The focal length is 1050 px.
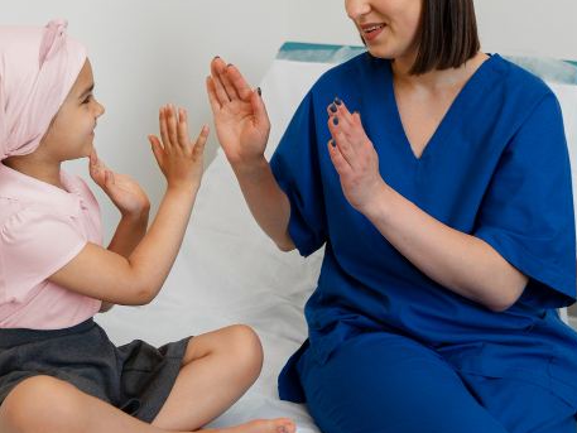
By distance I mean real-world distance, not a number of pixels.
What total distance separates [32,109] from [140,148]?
1.00 m

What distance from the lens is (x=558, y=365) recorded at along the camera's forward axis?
153cm

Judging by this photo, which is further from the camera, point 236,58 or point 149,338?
point 236,58

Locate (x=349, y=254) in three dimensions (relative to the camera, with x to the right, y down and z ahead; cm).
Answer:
(9, 6, 159)

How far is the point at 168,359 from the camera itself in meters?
1.47

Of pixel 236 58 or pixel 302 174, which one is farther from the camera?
pixel 236 58

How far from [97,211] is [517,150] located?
60 centimetres

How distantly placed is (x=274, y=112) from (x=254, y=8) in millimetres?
511

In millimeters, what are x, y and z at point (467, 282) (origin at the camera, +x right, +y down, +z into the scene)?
(243, 88, 1445)

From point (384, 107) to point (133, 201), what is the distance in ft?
1.32

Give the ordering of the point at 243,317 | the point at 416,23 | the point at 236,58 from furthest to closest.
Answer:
the point at 236,58 → the point at 243,317 → the point at 416,23

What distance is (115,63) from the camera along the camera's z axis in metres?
2.21

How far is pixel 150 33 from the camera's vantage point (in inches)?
90.7

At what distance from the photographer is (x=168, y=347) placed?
150 centimetres

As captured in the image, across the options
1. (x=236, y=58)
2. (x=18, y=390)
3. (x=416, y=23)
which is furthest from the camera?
(x=236, y=58)

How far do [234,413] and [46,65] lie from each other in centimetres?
57

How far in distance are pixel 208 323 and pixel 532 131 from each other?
0.69 meters

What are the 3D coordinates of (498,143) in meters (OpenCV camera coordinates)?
(0.30, -0.11, 1.51)

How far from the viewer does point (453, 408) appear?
1.35 metres

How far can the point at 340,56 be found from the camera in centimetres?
229

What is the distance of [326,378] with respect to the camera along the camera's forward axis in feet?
4.92

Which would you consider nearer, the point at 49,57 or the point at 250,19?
the point at 49,57

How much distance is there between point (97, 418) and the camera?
1264mm
